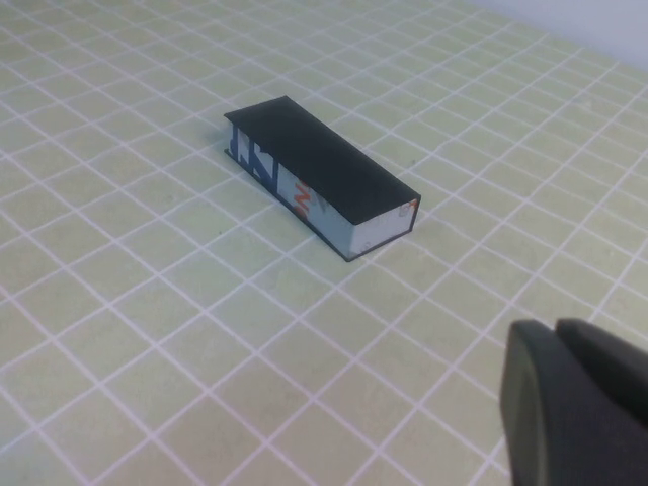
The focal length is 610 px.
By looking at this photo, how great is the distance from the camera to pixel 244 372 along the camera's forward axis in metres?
0.395

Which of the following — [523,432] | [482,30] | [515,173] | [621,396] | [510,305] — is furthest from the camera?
[482,30]

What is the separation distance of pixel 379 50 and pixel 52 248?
0.466 metres

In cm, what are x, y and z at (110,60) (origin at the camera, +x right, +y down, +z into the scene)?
(-22.7, -21.1, 66.5)

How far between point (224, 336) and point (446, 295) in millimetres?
167

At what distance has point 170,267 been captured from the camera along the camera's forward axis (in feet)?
1.460

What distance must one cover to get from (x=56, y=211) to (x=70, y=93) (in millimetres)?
188

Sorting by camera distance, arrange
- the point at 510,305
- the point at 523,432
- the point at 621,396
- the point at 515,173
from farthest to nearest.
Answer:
1. the point at 515,173
2. the point at 510,305
3. the point at 523,432
4. the point at 621,396

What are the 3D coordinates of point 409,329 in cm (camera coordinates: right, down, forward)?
(6.2, 5.2, 43.4)

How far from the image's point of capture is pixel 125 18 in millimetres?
742

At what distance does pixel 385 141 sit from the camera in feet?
1.976

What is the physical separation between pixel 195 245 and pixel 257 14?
43.6cm

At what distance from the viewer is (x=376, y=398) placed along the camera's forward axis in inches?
15.32

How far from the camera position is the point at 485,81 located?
711 millimetres

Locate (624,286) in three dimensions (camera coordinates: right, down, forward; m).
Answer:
(0.235, 0.023, 0.483)

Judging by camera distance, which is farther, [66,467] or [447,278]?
[447,278]

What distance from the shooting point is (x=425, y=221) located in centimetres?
52.4

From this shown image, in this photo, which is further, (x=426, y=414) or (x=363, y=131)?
(x=363, y=131)

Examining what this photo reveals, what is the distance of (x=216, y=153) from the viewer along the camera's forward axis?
55.9cm

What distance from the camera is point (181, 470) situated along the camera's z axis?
0.340m

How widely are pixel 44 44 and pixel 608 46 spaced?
26.05 inches

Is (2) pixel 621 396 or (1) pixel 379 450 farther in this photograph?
(1) pixel 379 450

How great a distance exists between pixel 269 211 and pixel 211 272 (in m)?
0.086
